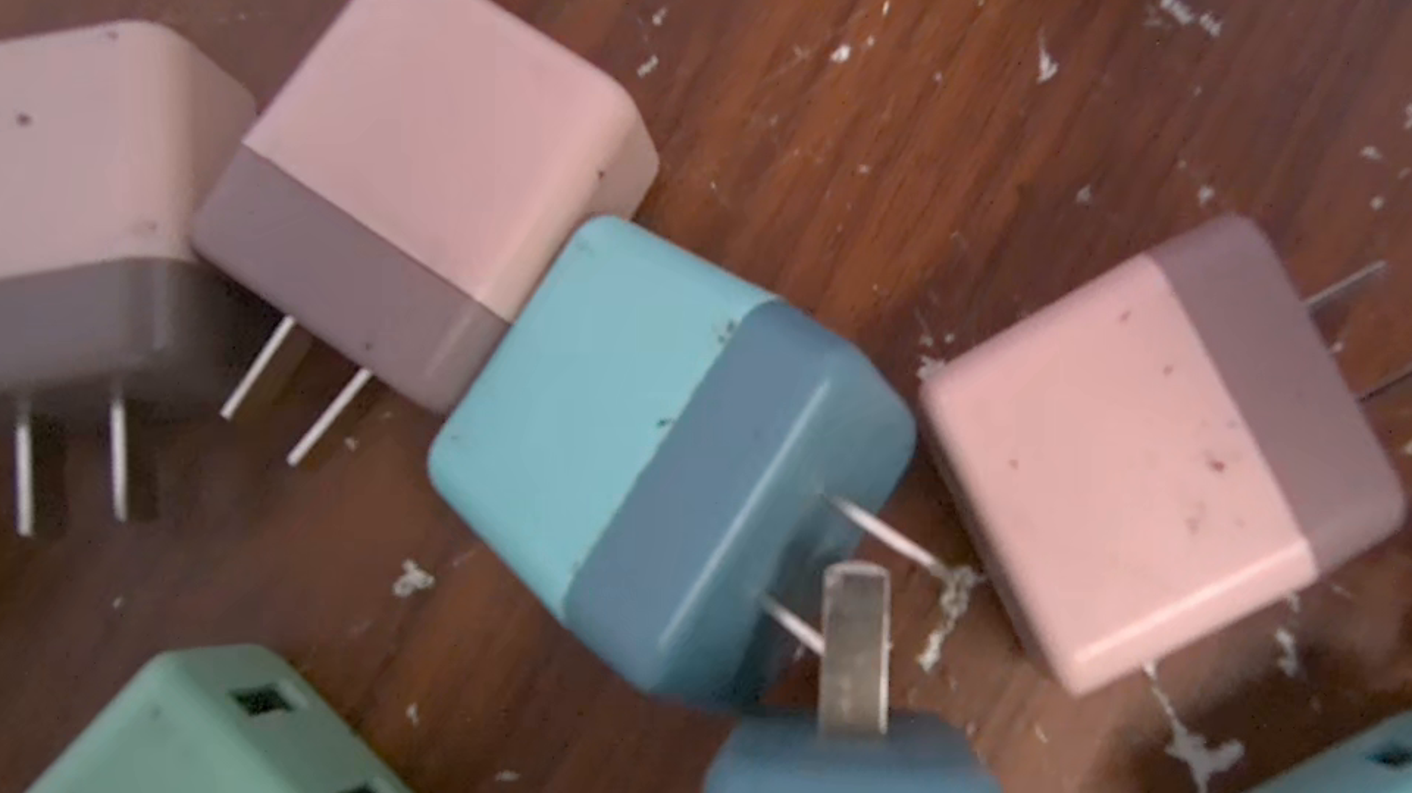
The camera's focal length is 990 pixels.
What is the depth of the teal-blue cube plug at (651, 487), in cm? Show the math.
Physical size ≈ 4.3 cm
Opposite edges: (562, 622), (777, 300)
Size in the image = √((777 - 562)² + (622 - 300)²) = 387 px
Distance = focal length · physical size / size in the image = 990 · 4.3 / 387 = 11.0 cm
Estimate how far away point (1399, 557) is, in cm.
13.7
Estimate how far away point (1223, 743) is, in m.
0.134
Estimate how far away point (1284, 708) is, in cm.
13.4
